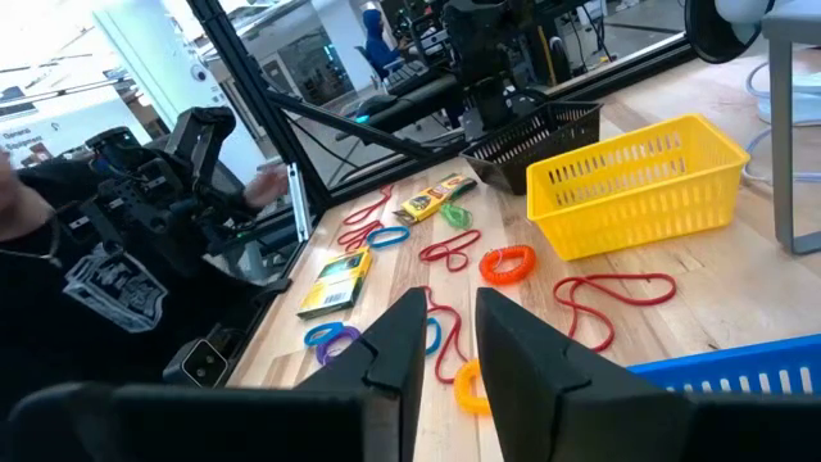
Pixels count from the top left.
Viewed in portrait after an anticlockwise quarter-turn, does the small yellow slotted plastic bin located at [636, 190] lie toward the top or bottom? top
Is the slotted blue bin located at [776, 366] closest to the left or right edge of the photo? right
To blur out the small yellow slotted plastic bin located at [636, 190] for privacy, which half of the image should I blur, left or right? right
